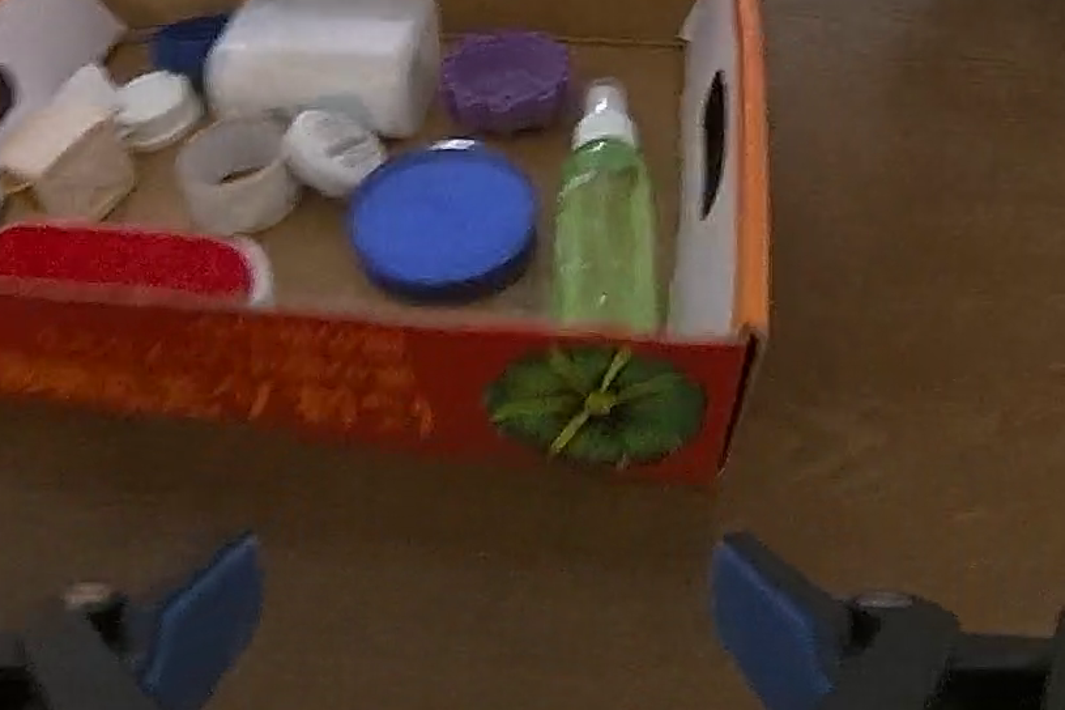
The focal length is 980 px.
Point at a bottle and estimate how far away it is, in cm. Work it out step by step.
Pixel: (604, 246)
Opposite edges: (557, 206), (652, 206)
Span in the image = 652 - 557 = 95 px
Physical span ≈ 3.2 cm
Depth = focal length · physical span / span in the image = 980 · 3.2 / 95 = 33.0 cm
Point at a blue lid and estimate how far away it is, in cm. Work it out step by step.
Pixel: (444, 222)
Opposite edges: (349, 223), (535, 223)
Span in the image = 535 - 349 = 186 px
Physical span ≈ 6.6 cm
Depth = focal length · physical span / span in the image = 980 · 6.6 / 186 = 34.8 cm
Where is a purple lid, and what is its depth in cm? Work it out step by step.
Pixel: (502, 81)
Opposite edges: (442, 82), (571, 82)
Span in the image = 571 - 442 = 129 px
Physical span ≈ 5.1 cm
Depth = focal length · physical span / span in the image = 980 · 5.1 / 129 = 38.7 cm
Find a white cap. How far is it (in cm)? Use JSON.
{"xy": [604, 117], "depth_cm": 35.1}
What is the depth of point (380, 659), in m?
0.254
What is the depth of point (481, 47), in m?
0.393
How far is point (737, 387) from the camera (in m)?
0.239
